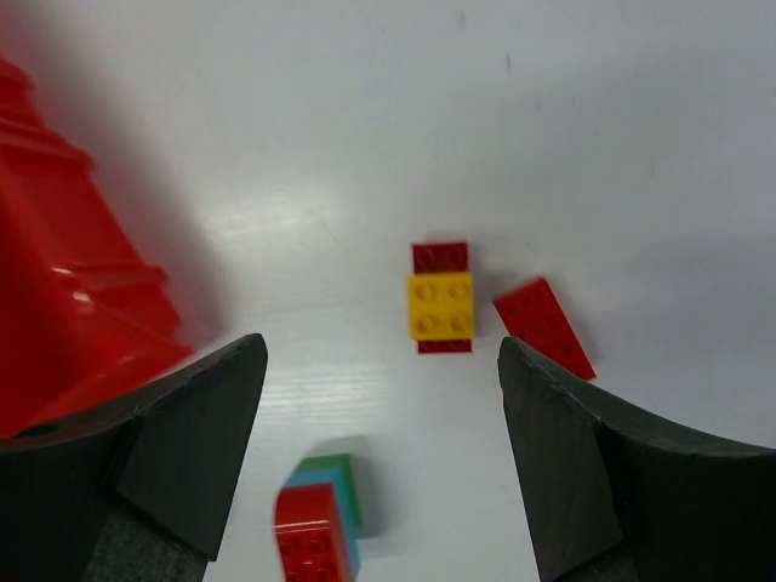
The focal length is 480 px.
Q1. Depth to the green brick @ (324,461), please.
A: 0.136 m
B: 1.433 m
C: 0.654 m
D: 0.298 m
A1. D

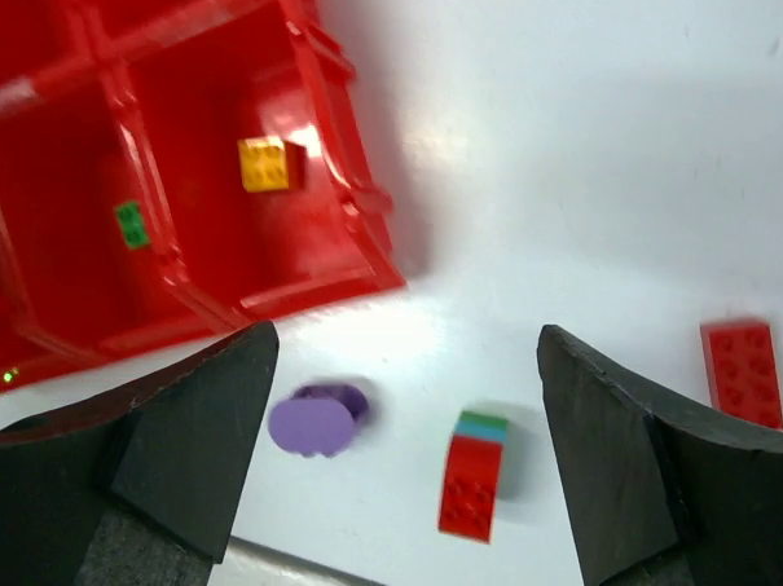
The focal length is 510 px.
Q2. Depth to the red tray @ (137,74), please.
A: 1.095 m
B: 0.291 m
C: 0.565 m
A2. B

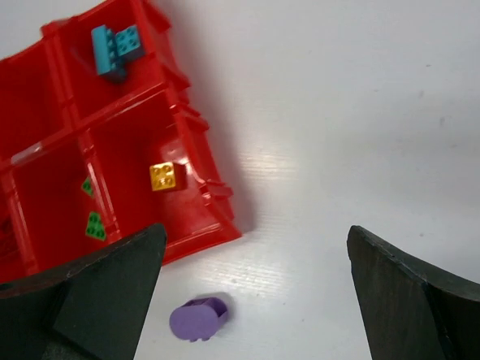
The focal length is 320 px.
Q3. Depth to the red tray @ (75,125), please.
A: 0.350 m
B: 0.901 m
C: 0.218 m
D: 0.561 m
A3. A

